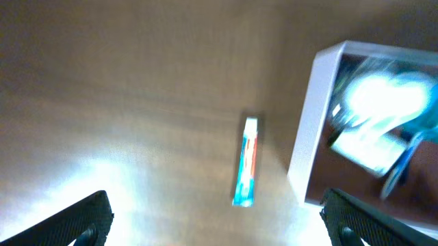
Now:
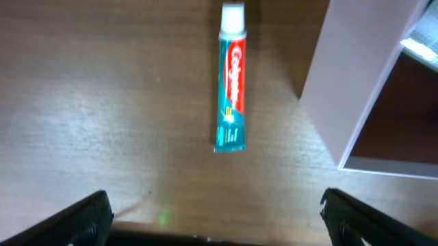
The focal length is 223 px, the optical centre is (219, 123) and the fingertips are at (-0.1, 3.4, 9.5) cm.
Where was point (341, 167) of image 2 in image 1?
[303, 204]
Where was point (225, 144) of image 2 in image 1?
[240, 200]
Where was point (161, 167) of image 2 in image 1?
[193, 213]
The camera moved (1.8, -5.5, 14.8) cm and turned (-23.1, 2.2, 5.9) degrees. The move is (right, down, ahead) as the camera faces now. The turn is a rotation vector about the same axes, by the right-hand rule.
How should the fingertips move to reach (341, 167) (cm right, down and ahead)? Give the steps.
Same point in image 1: (303, 204)
Lens distortion: small
Without the rotation = (303, 204) rotated by (23.1, -2.2, -5.9) degrees = (292, 103)
Parallax in y = 103 - 167 = -64 px
Pixels from centre = 103 - 123 = -20 px
Depth = (focal length · move down - pixels from centre · move ahead) / parallax = (223 · (-5.5) - (-20) · 14.8) / (-64) = (-1226.5 - (-296)) / (-64) = -930.5 / (-64) = 14.5 cm
Right of the camera = (x - centre x) · depth / focal length = (341 - 219) · 14.5 / 223 = 7.9 cm
Down from the camera = (y - centre y) · depth / focal length = (167 - 123) · 14.5 / 223 = 2.9 cm
From the fingertips = (right, down, depth) - fingertips = (7.9, 2.9, 14.5) - (-0.1, 3.4, 9.5) = (8.0, -0.5, 5.0) cm
Would closing now pinch that exact spot? no
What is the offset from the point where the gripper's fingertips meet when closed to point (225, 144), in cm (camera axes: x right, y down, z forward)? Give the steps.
Same point in image 1: (240, 200)
Lens distortion: small
Without the rotation = (240, 200) rotated by (23.1, -2.2, -5.9) degrees = (233, 105)
Parallax in y = 105 - 144 = -39 px
Pixels from centre = 105 - 123 = -18 px
Depth = (focal length · move down - pixels from centre · move ahead) / parallax = (223 · (-5.5) - (-18) · 14.8) / (-39) = (-1226.5 - (-266.4)) / (-39) = -960.1 / (-39) = 24.6 cm
Right of the camera = (x - centre x) · depth / focal length = (225 - 219) · 24.6 / 223 = 0.7 cm
Down from the camera = (y - centre y) · depth / focal length = (144 - 123) · 24.6 / 223 = 2.3 cm
From the fingertips = (right, down, depth) - fingertips = (0.7, 2.3, 24.6) - (-0.1, 3.4, 9.5) = (0.8, -1.1, 15.1) cm
Would closing now pinch that exact spot? no
